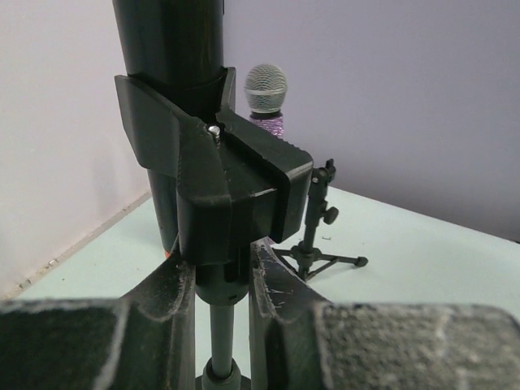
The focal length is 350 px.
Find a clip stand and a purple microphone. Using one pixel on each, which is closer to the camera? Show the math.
Clip stand: pixel (305, 253), depth ≈ 46.9 cm
Purple microphone: pixel (266, 83), depth ≈ 39.6 cm
Compare the depths: 39.6 < 46.9
Answer: purple microphone
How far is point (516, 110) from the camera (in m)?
0.546
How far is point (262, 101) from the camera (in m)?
0.404
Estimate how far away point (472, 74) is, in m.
0.553
